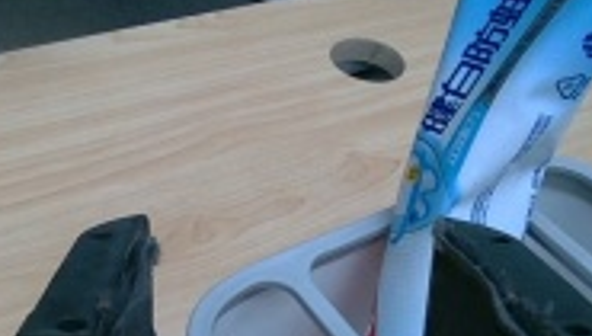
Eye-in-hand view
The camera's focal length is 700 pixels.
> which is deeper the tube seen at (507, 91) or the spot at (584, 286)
I think the spot at (584, 286).
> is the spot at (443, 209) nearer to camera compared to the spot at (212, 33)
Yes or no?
yes
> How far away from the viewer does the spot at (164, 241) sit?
Depth: 32.6 centimetres.
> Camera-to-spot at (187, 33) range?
It's about 45.8 centimetres away.
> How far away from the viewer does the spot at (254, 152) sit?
It's 38.4 centimetres away.
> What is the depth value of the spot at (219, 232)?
33.7 centimetres, roughly.
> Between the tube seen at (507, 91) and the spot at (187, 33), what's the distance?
That's roughly 31.9 centimetres.
